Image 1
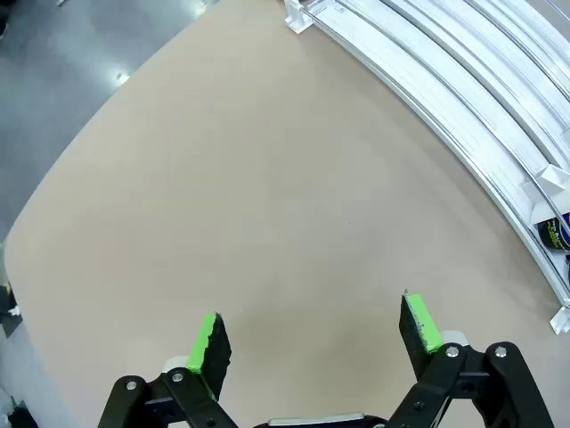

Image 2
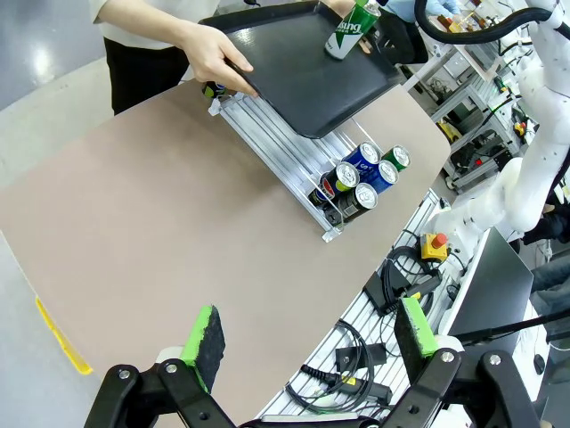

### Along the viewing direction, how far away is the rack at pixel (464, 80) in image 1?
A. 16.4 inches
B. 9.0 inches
B

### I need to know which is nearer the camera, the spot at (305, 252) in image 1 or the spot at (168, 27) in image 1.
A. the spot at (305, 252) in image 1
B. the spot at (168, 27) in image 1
A

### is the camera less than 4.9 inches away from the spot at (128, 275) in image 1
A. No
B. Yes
A

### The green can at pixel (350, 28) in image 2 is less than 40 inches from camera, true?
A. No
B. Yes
B

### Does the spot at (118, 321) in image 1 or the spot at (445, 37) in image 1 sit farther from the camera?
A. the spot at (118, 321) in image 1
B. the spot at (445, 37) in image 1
A

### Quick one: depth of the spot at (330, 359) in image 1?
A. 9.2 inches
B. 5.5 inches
A

